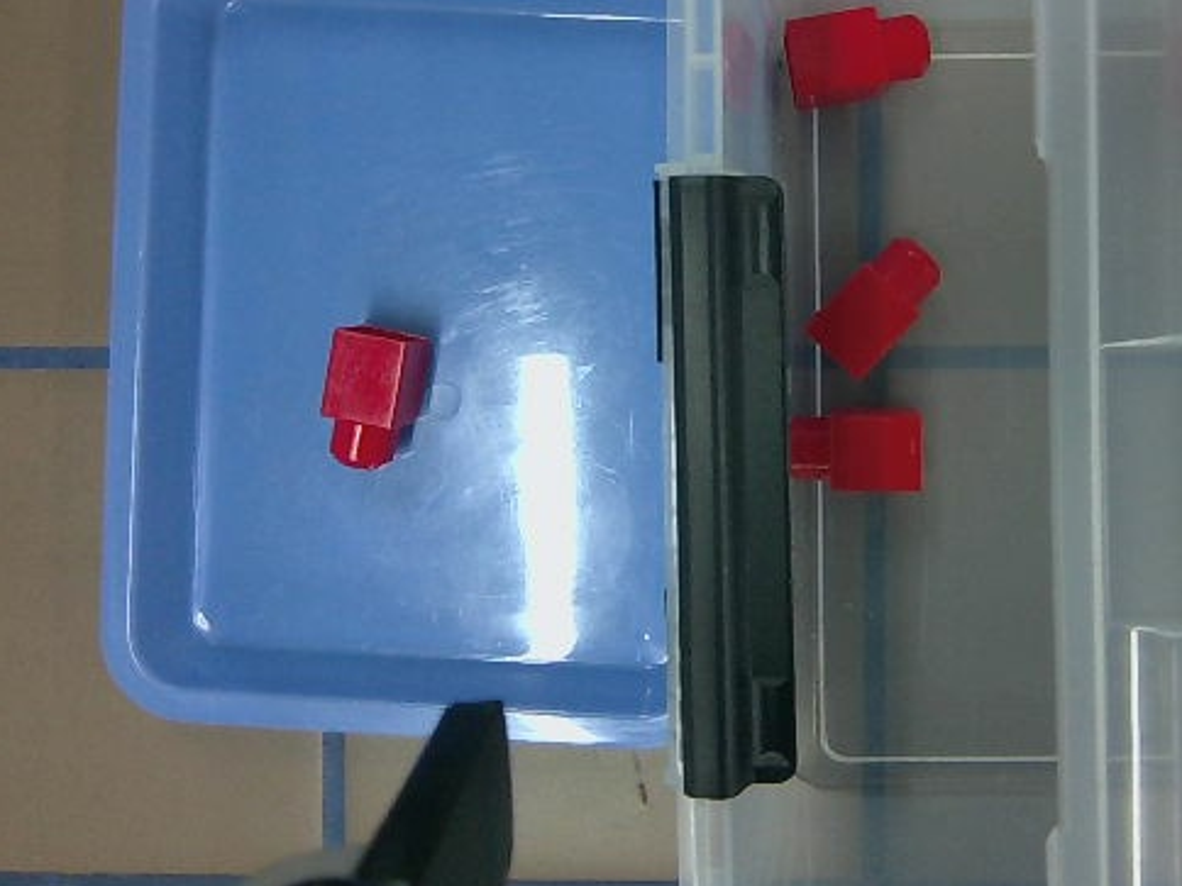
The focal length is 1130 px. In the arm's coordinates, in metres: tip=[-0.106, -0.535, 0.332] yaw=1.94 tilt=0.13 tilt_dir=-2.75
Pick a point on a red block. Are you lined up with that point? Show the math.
Red block: pixel (379, 369)
Where the gripper would land: (799, 466)
Offset right in the image ≈ -0.169 m
Offset up in the image ≈ 0.043 m
Image right, in the arm's axes = (cos(yaw), sin(yaw)) = (cos(1.94), sin(1.94)) = (-0.361, 0.933)
Image up, in the arm's axes = (-sin(yaw), cos(yaw)) = (-0.933, -0.361)
Move = offset right × image right + offset up × image up = -0.169 × (-0.361, 0.933) + 0.043 × (-0.933, -0.361) = (0.021, -0.173) m
Target = tip + move = (-0.106, -0.535) + (0.021, -0.173) = (-0.085, -0.708) m
Distance to move = √(0.021² + (-0.173)²) = 0.174 m
Lined up (within 0.02 m)? 0.174 ≥ 0.02, so no
